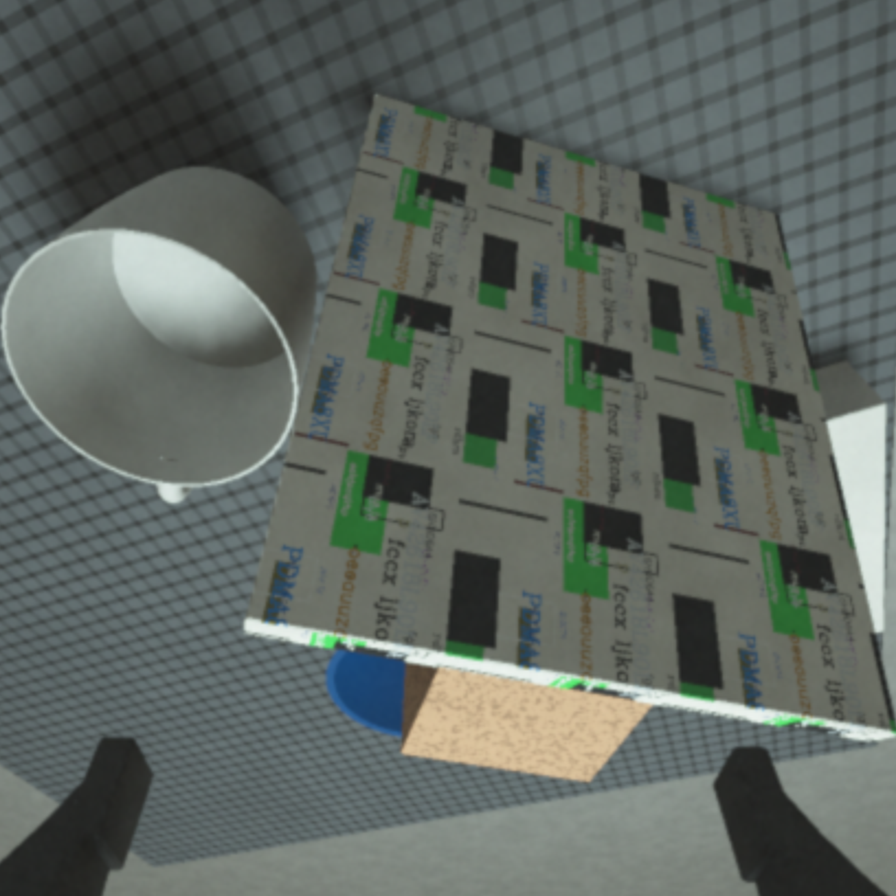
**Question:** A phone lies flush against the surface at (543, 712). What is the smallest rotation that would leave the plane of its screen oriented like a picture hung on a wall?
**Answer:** 90°

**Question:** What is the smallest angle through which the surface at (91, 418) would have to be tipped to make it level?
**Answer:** 88°

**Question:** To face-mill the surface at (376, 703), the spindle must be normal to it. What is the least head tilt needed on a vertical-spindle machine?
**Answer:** 61°

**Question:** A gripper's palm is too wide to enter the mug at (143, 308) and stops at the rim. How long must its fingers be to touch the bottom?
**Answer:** 8 centimeters

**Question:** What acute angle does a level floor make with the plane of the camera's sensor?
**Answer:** 35°

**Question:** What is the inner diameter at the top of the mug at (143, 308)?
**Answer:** 9 centimeters

